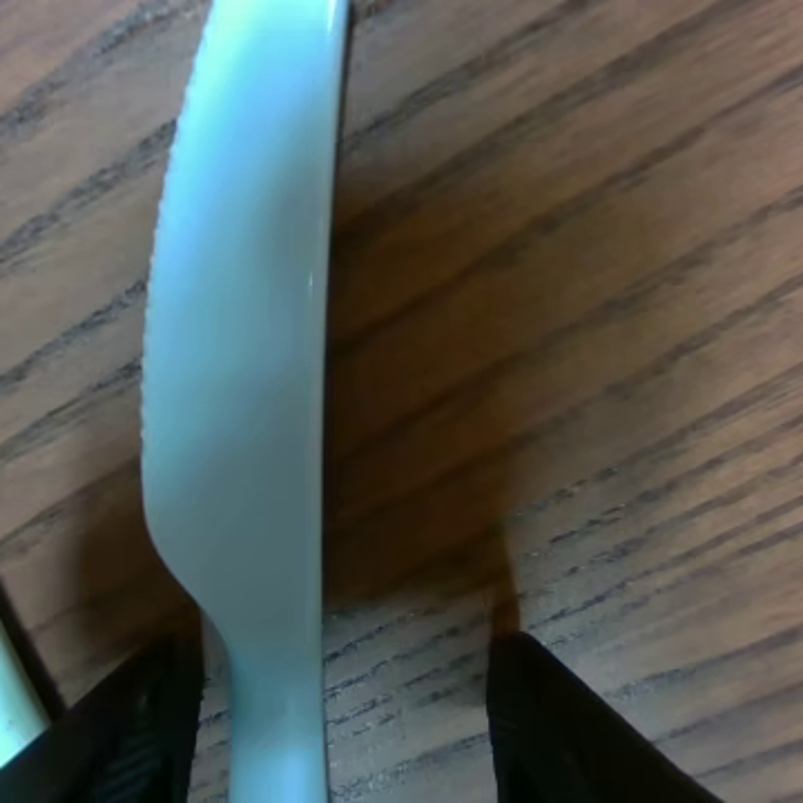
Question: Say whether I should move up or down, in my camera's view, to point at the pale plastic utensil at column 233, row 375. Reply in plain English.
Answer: In my own camera frame, to point at the pale plastic utensil at column 233, row 375 I have to go up.

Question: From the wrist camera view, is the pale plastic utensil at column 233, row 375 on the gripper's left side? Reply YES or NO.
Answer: YES

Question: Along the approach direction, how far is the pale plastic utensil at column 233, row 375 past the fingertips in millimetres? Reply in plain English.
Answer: Measured along the approach axis, the fingertips are short of the pale plastic utensil at column 233, row 375 by 6 mm.

